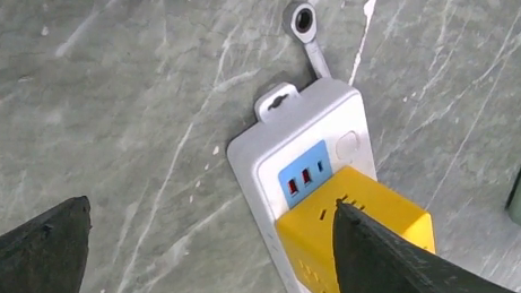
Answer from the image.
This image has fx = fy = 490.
> Toward the white plug at 306,140, does the yellow outlet at 349,188 need to move up or down in the image?
up
> Need to move the gripper away from the yellow outlet at 349,188 — which way sideways should it go?
left
> Give the sideways direction in the photo in which the white plug at 306,140 must be moved to align with the gripper.
left
> If the gripper were moved 3 cm forward, would its fingertips pass beyond the yellow outlet at 349,188? Yes or no?
no
